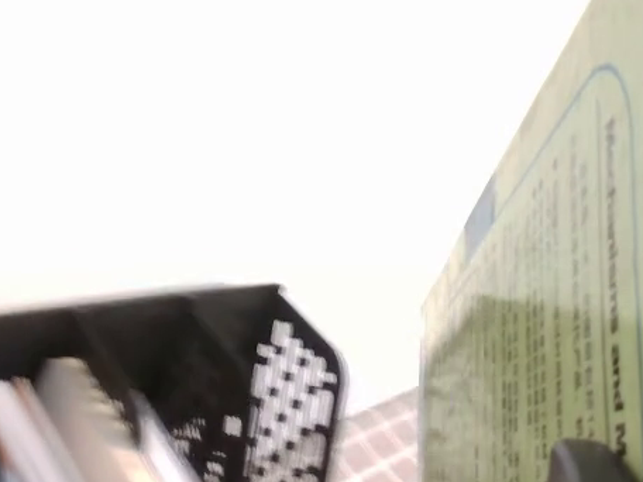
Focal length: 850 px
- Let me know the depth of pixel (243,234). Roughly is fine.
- 64 cm
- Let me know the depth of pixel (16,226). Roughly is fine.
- 50 cm
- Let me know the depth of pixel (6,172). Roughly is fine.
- 48 cm
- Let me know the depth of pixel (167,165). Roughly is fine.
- 55 cm
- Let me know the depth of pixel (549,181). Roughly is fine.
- 15 cm
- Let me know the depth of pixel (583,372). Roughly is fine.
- 12 cm
